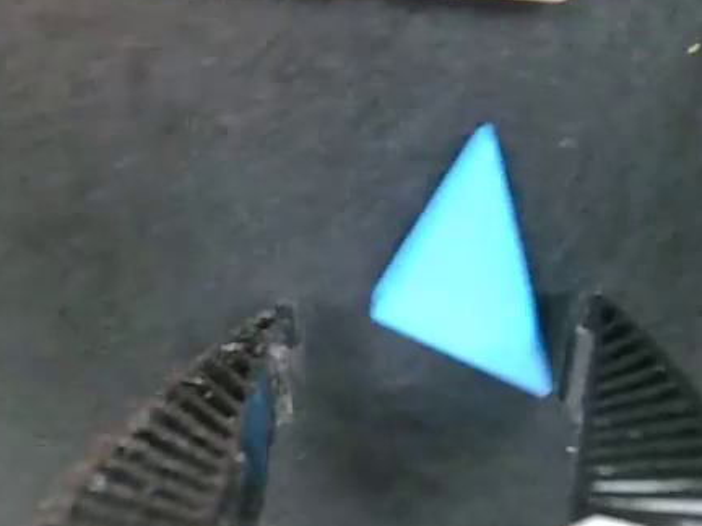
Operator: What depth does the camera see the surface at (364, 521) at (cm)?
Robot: 16.1
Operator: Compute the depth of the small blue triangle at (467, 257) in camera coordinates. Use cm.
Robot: 11.8
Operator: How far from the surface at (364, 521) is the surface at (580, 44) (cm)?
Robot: 10.7
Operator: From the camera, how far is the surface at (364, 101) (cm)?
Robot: 11.5
